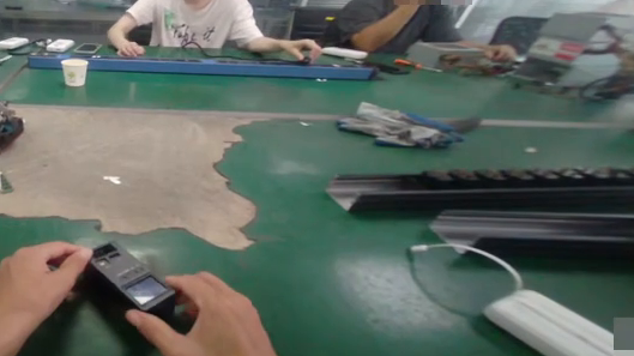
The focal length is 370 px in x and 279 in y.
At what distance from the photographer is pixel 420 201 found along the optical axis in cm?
71.1

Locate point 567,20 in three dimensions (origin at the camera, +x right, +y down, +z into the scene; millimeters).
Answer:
(758, -718, 1770)

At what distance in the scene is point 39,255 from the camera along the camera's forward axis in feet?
0.95

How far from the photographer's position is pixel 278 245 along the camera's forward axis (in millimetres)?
542

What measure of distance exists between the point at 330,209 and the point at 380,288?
162 mm

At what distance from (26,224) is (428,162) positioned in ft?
2.54

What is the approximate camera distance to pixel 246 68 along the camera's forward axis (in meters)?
1.23

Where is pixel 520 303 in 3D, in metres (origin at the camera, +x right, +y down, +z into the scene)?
(0.181, 0.166, 0.559)

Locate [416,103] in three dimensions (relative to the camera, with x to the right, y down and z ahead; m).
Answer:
(0.298, -0.333, 1.542)

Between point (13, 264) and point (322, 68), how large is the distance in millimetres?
1269

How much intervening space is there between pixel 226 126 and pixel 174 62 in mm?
491

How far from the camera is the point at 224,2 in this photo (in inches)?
61.99

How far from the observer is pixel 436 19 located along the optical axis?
2.12 m

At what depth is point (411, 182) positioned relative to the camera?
72.3 cm

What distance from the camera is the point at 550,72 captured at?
1.84 m

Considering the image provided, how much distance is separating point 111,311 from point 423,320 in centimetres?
33.0

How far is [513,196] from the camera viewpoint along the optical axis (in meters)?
0.78

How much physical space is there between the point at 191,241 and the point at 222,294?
167 mm
